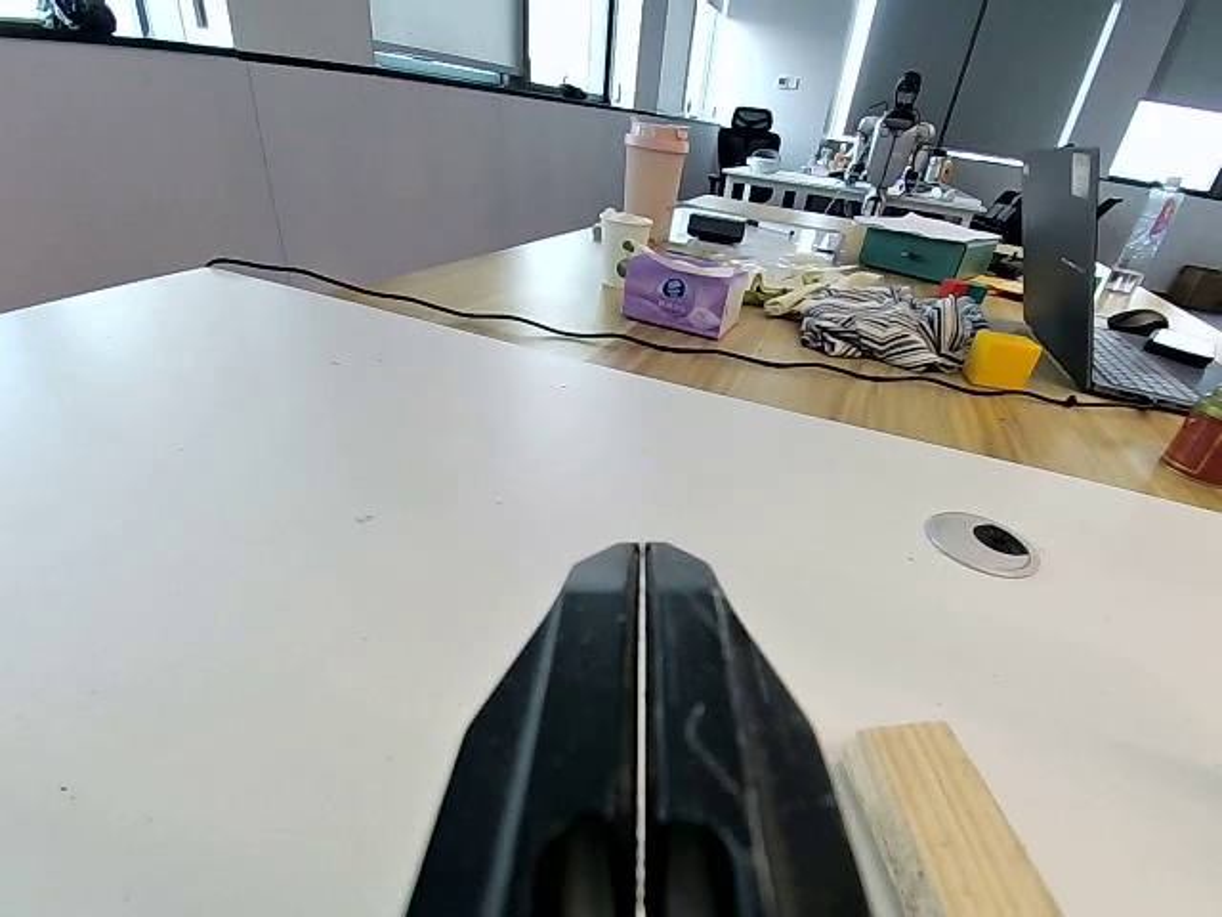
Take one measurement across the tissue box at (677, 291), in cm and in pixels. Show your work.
Physical size ≈ 13.1 cm
Edge pixels: (626, 279), (739, 307)
Apparent size = √((739 - 626)² + (307 - 279)²) = 116 px
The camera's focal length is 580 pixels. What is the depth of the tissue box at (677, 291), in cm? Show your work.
Depth = focal length · physical size / apparent size = 580 · 13.1 / 116 = 65.5 cm
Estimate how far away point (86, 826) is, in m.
0.161
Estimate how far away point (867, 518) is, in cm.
33.3
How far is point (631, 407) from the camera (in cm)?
42.1
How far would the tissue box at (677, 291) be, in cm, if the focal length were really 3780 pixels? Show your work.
Depth = focal length · physical size / apparent size = 3780 · 13.1 / 116 = 426.9 cm
